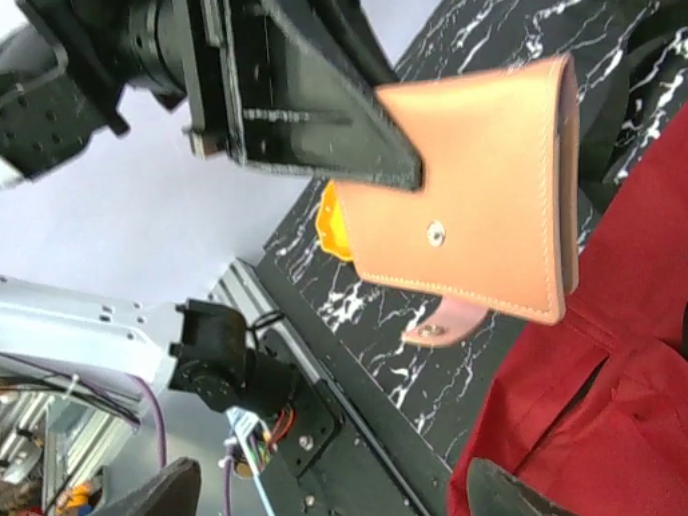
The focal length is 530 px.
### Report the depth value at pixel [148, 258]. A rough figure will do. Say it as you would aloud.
seventy-three centimetres

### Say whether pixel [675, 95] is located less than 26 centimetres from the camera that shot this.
no

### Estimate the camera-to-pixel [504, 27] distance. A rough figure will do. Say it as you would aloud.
fifty centimetres

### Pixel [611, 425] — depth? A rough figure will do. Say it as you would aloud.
twenty-nine centimetres

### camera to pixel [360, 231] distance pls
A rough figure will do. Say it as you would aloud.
twenty-two centimetres

